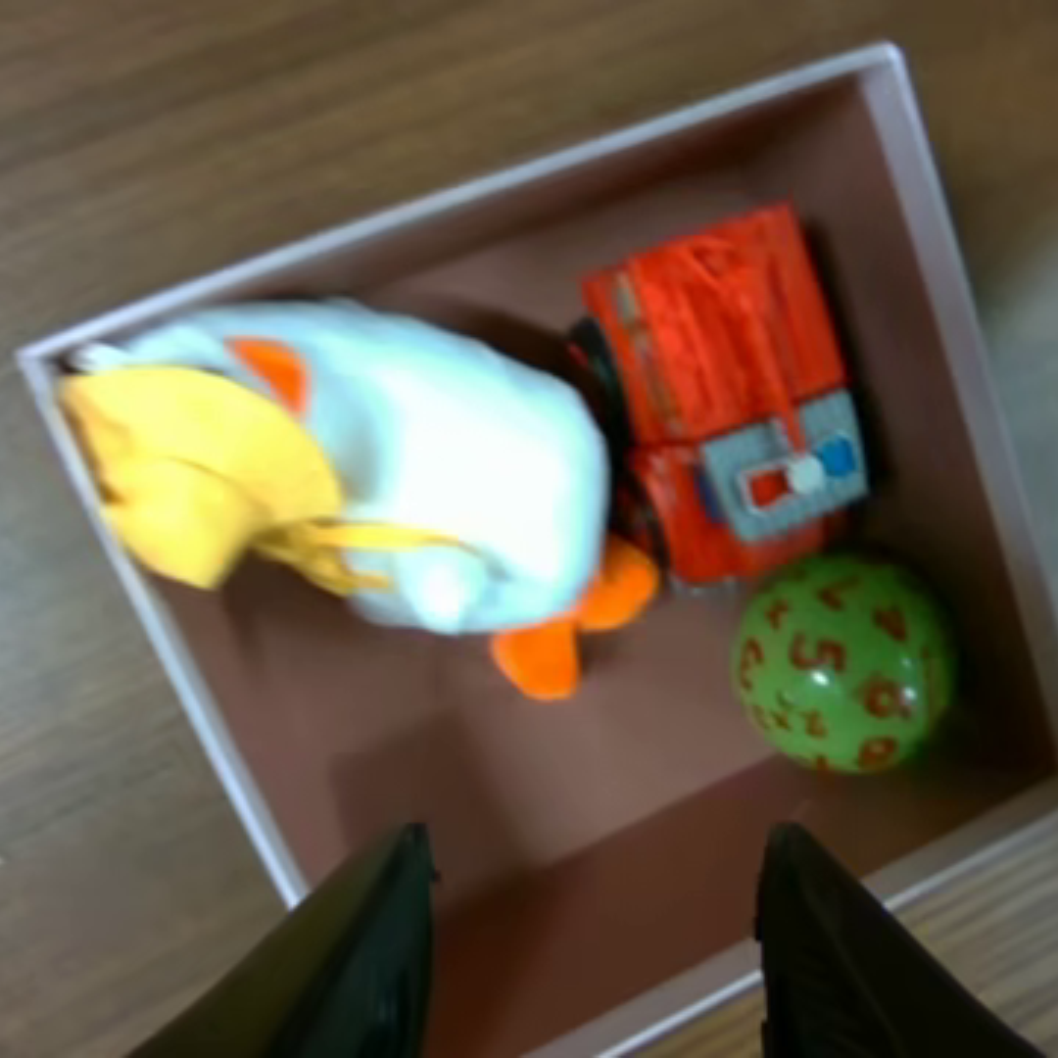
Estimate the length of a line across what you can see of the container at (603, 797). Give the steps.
Real size: about 19.3 cm
Edges: (199, 735), (1008, 456)
Apparent size = sqrt((1008 - 199)^2 + (735 - 456)^2) = 856 px
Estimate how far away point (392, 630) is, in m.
0.283
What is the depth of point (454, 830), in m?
0.294
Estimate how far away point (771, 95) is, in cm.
20.0
